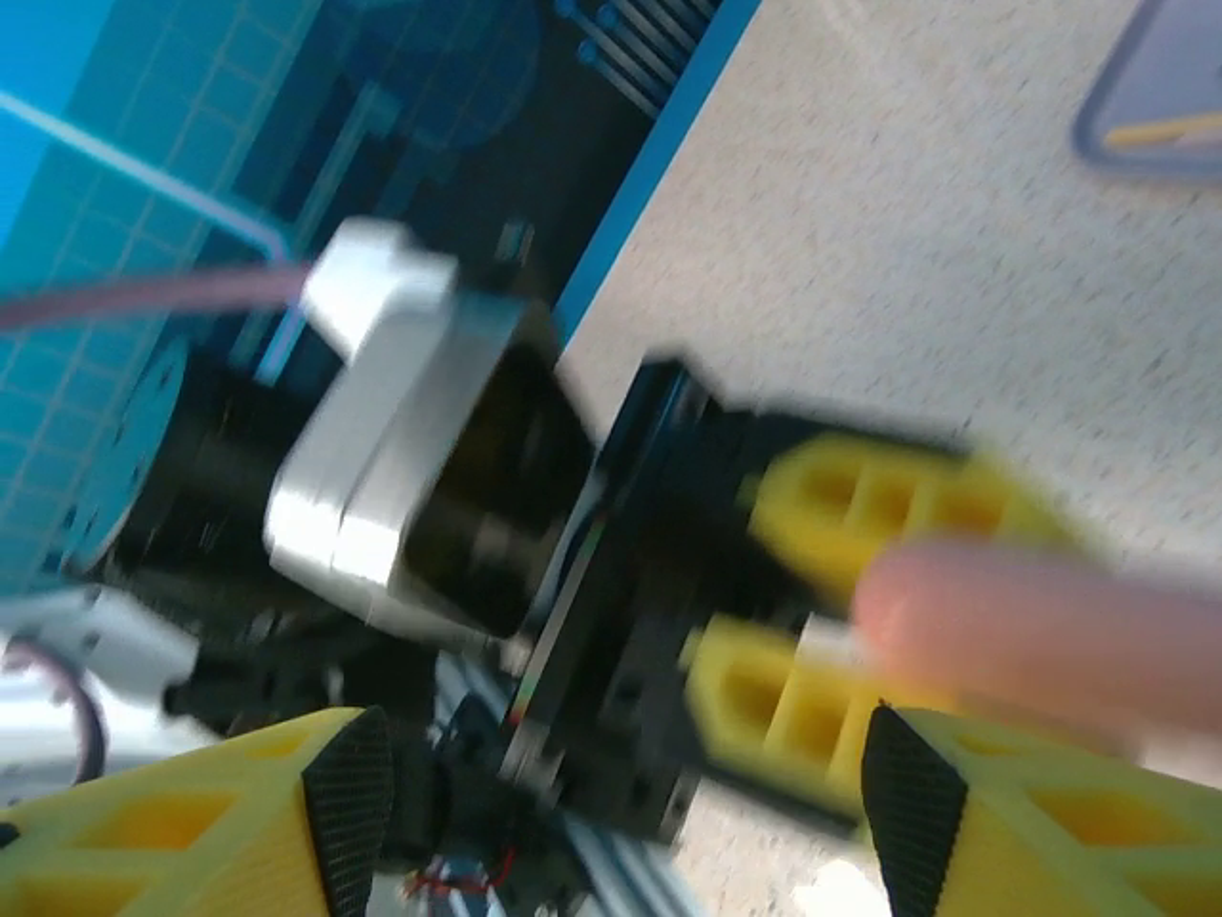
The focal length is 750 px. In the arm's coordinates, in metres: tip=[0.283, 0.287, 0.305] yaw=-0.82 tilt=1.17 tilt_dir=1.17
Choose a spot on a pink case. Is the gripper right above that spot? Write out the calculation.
Pink case: pixel (1041, 631)
Going straight down, the gripper lands at: (763, 769)
Error right in the image ≈ 0.042 m
Error up in the image ≈ 0.011 m
Image right, in the arm's axes = (cos(yaw), sin(yaw)) = (cos(-0.82), sin(-0.82)) = (0.682, -0.731)
Image up, in the arm's axes = (-sin(yaw), cos(yaw)) = (0.731, 0.682)
Move = error right * image right + error up * image up = 0.042 * (0.682, -0.731) + 0.011 * (0.731, 0.682) = (0.037, -0.023) m
Goal = tip + move = (0.283, 0.287) + (0.037, -0.023) = (0.320, 0.264) m
Length of the move = sqrt(0.037^2 + (-0.023)^2) = 0.044 m
Lined up (within 0.02 m)? 0.044 >= 0.02, so no
